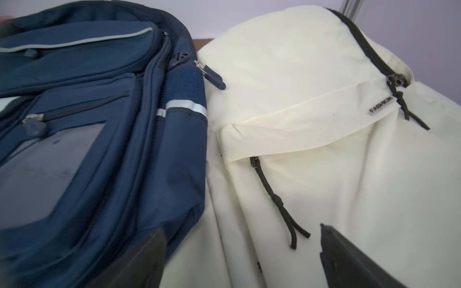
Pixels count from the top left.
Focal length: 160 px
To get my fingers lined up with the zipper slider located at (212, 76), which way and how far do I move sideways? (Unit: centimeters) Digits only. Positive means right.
-2.7

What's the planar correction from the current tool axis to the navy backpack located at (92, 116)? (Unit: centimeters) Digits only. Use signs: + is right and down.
(-15.1, -3.4)

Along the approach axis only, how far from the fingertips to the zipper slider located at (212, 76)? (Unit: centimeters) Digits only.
18.9

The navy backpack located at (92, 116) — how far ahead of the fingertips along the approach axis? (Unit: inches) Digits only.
4.2

